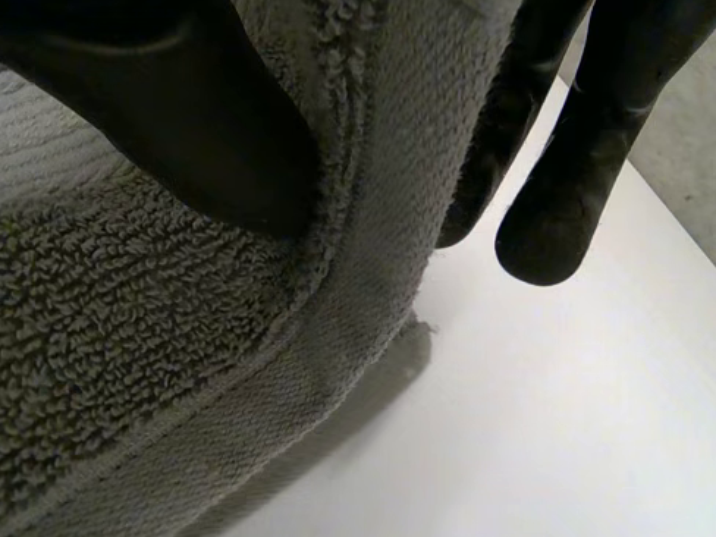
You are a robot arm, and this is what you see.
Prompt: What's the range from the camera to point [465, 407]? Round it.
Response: Approx. 23 cm.

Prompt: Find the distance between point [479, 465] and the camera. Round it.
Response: Approx. 22 cm.

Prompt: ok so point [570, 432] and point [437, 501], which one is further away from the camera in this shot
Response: Point [570, 432].

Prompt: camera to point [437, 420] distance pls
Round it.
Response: Approx. 22 cm.

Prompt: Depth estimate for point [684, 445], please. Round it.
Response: Approx. 31 cm.

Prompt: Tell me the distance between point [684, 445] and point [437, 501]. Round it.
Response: Approx. 19 cm.

